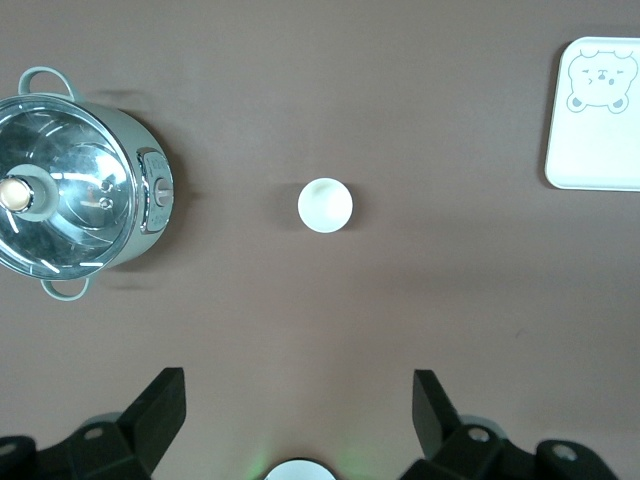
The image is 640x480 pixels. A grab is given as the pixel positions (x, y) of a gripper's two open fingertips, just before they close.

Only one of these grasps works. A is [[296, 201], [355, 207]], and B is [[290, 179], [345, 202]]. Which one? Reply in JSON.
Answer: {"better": "A", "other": "finger_hits_object"}

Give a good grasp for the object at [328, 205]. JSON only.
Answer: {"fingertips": [[295, 197], [355, 210]]}

